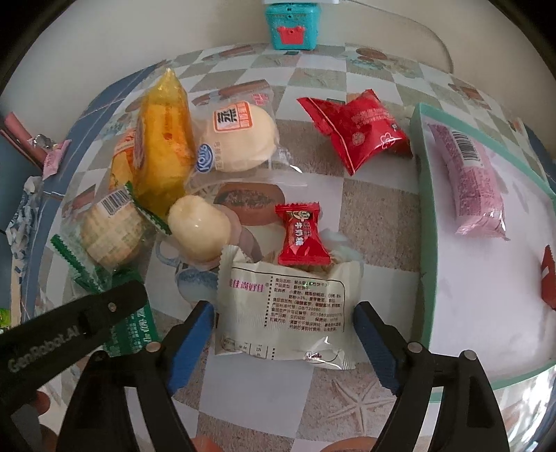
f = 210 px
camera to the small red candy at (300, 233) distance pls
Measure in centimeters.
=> 12.2 cm
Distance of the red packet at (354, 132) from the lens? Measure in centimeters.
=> 12.4 cm
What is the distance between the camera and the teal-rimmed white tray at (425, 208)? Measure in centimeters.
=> 12.1 cm
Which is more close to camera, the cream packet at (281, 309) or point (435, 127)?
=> The cream packet at (281, 309)
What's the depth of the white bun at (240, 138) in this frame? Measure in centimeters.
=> 12.4 cm
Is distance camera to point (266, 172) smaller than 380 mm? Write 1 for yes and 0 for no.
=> 1
